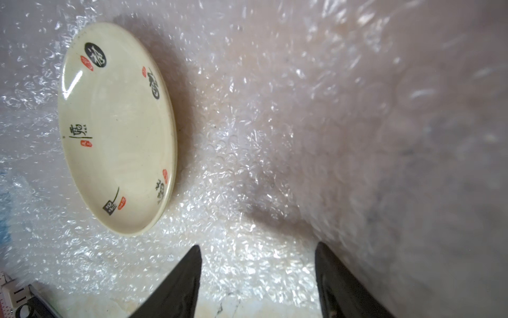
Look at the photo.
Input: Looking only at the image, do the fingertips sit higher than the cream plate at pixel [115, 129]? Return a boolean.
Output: false
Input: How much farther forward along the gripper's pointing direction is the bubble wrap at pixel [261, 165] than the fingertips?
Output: 1.2 inches
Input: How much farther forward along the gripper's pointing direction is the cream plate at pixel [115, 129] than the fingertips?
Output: 3.5 inches
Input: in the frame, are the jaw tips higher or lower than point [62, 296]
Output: higher
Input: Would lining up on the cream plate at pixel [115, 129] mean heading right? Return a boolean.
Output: false
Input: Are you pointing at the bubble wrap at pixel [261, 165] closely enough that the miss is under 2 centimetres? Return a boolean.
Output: false
